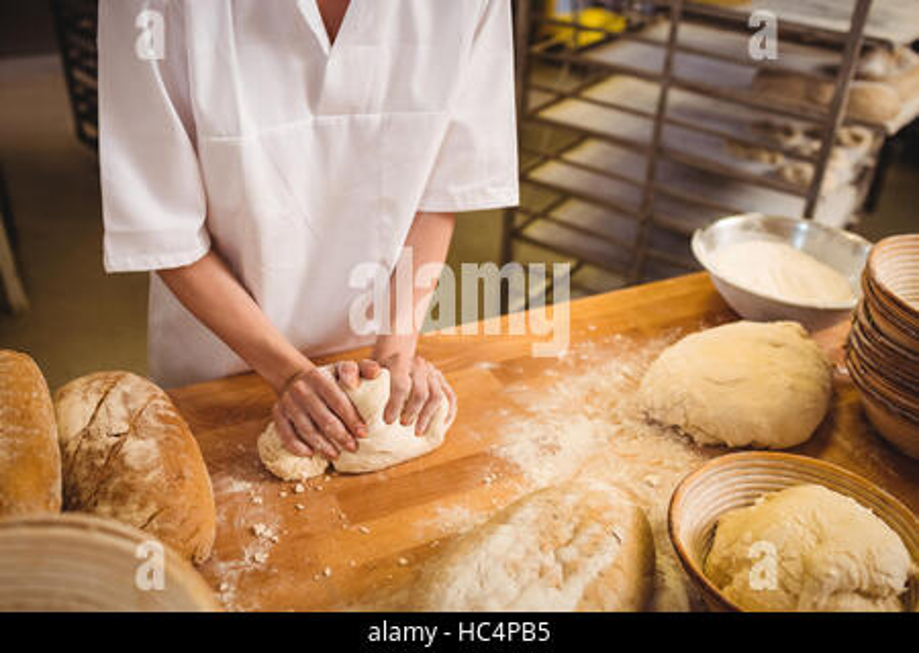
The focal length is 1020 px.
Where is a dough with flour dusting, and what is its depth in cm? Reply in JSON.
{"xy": [809, 556], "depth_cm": 90.7}
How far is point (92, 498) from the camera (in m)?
0.935
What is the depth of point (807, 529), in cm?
93.0
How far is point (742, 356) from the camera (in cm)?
119.7
